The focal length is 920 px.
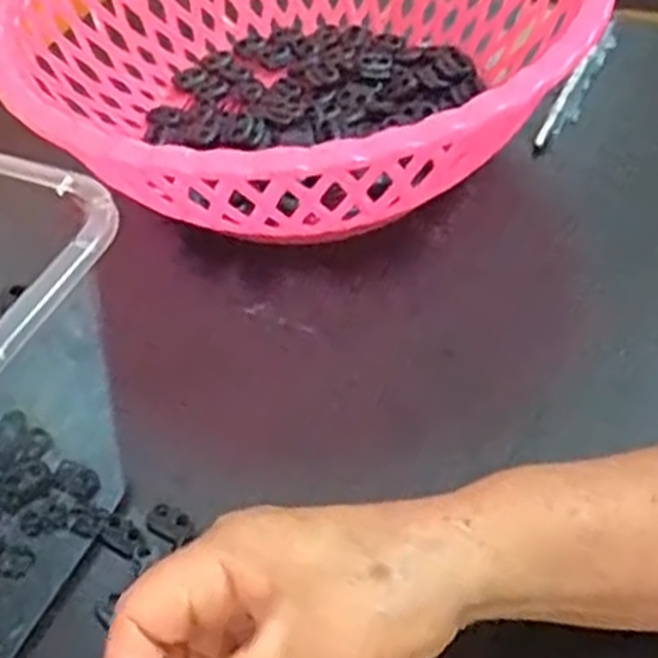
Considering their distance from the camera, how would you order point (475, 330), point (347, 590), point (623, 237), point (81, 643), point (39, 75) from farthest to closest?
1. point (475, 330)
2. point (623, 237)
3. point (39, 75)
4. point (81, 643)
5. point (347, 590)

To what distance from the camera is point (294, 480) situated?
1.40 meters

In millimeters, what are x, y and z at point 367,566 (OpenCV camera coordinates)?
(11, 68, 265)

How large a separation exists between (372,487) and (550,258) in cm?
43.7

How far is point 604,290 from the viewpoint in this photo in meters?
1.25

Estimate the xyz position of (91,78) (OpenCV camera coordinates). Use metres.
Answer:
(-0.134, -0.141, 0.510)

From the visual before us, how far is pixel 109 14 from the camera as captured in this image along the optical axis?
1.743ft

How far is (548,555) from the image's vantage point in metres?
0.28

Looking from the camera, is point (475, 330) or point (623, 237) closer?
point (623, 237)

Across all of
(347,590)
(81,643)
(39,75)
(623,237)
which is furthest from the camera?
(623,237)

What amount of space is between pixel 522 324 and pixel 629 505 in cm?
102.8

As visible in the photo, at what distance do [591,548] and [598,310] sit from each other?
3.354 feet

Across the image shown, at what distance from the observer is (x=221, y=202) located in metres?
0.40

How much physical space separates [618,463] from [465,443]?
3.589ft

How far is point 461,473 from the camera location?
1.40 metres

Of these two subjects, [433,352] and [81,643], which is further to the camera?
[433,352]

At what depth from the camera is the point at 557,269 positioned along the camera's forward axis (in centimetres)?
125.0

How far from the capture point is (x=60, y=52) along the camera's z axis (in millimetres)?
495

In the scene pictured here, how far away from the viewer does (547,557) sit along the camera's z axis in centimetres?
28.5

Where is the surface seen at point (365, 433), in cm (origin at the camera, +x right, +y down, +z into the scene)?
(5.4, 15.7, 139.8)

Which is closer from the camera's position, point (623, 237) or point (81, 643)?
point (81, 643)

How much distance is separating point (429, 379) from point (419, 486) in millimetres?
175

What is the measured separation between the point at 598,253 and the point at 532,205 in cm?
11.5
